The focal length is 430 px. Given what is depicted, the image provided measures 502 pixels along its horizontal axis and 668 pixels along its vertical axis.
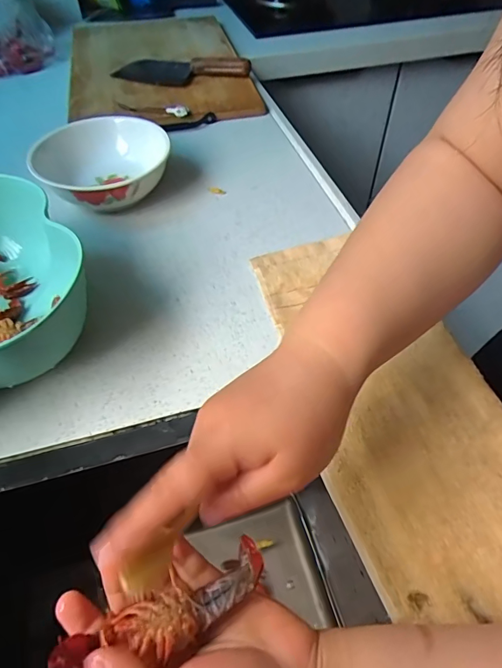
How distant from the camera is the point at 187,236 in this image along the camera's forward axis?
50.0 cm

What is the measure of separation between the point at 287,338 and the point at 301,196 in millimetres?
363

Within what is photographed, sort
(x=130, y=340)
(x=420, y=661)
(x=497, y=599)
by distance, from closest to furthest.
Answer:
(x=420, y=661)
(x=497, y=599)
(x=130, y=340)

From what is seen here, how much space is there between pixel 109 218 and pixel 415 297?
1.336 feet

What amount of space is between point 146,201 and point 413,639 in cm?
50.0

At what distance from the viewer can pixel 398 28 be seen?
94.0 centimetres

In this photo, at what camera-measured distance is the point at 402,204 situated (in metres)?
0.270

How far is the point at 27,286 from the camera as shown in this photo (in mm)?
438

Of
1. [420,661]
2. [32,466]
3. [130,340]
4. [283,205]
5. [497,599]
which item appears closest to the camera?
[420,661]

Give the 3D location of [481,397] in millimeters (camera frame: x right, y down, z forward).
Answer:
(190, 52, 356)

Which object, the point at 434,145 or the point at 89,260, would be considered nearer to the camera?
the point at 434,145

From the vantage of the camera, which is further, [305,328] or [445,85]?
[445,85]

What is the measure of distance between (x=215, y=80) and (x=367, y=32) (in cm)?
41.5

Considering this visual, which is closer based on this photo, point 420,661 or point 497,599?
point 420,661

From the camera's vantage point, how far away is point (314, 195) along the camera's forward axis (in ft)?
1.802

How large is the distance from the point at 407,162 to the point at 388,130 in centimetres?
91.9

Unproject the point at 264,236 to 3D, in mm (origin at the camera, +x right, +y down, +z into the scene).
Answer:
(15, -113, 501)

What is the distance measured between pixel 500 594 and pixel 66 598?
258mm

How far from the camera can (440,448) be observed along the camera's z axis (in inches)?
13.09

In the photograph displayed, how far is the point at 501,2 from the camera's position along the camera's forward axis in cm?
103.7

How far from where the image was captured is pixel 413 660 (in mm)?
204

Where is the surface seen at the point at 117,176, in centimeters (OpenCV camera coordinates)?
(-17.7, -20.9, 57.0)

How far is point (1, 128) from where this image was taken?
2.980ft
